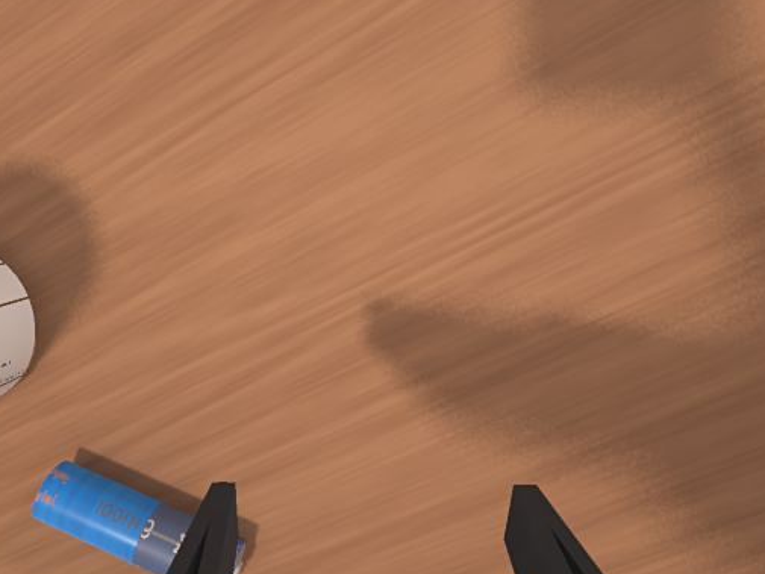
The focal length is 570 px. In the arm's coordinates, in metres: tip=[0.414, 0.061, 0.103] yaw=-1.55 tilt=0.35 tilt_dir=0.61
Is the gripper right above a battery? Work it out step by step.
Battery: pixel (115, 518)
Where the gripper would land: (399, 370)
Offset right in the image ~ -0.083 m
Offset up in the image ~ -0.047 m
Image right, in the arm's axes = (cos(yaw), sin(yaw)) = (cos(-1.55), sin(-1.55)) = (0.021, -1.000)
Image up, in the arm's axes = (-sin(yaw), cos(yaw)) = (1.000, 0.021)
Move = offset right * image right + offset up * image up = -0.083 * (0.021, -1.000) + (-0.047) * (1.000, 0.021) = (-0.049, 0.082) m
New position = tip + move = (0.414, 0.061) + (-0.049, 0.082) = (0.365, 0.143) m
Distance to move = sqrt((-0.049)**2 + 0.082**2) = 0.096 m
Lined up (within 0.02 m)? 0.096 >= 0.02, so no
